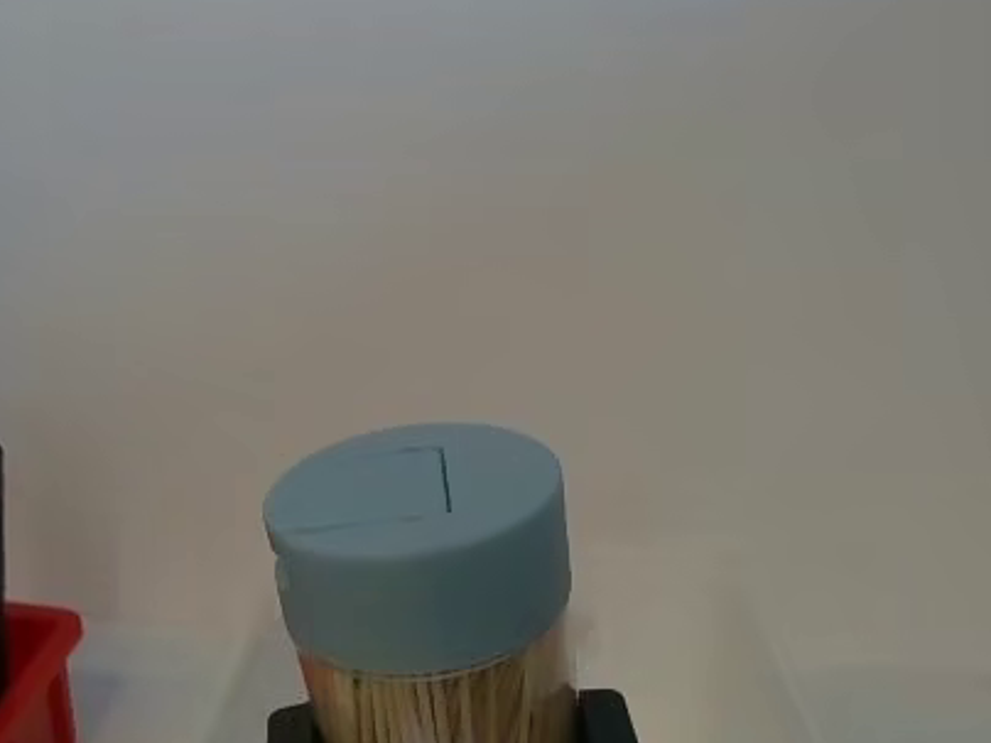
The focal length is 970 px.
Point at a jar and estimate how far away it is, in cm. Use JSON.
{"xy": [418, 538], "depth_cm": 13.0}
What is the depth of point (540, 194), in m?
0.447
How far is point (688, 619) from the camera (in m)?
0.500
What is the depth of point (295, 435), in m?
0.507
